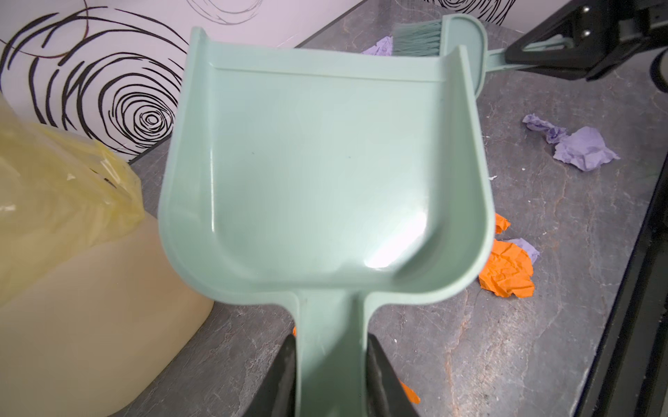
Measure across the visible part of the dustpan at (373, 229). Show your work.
True size ≈ 13.4 cm
Edges: (158, 216), (492, 237)
Size in pixels = sqrt((492 - 158)^2 + (237 - 216)^2) = 335 px
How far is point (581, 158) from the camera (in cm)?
37.1
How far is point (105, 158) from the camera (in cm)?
21.5
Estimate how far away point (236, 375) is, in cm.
28.1
